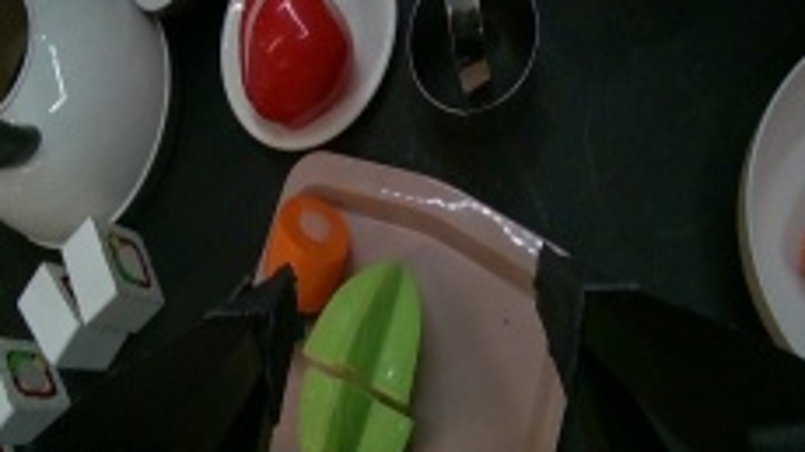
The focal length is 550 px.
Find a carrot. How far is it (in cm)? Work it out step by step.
Position in the image: (309, 236)
Endpoints: (271, 242), (344, 266)
Size in the image = √((344 − 271)² + (266 − 242)²) = 77 px
Real size ≈ 3.5 cm
Distance = focal length × real size / size in the image = 550 × 3.5 / 77 = 25.0 cm
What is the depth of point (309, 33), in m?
0.26
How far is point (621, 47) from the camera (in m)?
0.27
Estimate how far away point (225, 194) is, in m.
0.31
